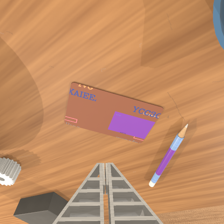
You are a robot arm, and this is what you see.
In the real scene, the box at [40, 208] and the pen at [168, 156] are separated by 22.5cm, point to point.
As far as I can tell, the gear at [4, 171] is 23.7cm from the camera.
The distance between the lens and the point at [174, 33] is 12.9cm.
Of the pen at [168, 156] and the box at [40, 208], the more distant from the viewpoint is the box.
The photo places the point at [108, 5] at a depth of 12.0cm.
The card at [110, 113] is at a depth of 17.9cm.
When the point at [139, 3] and the point at [89, 124] are compared by camera distance, the farther is the point at [89, 124].
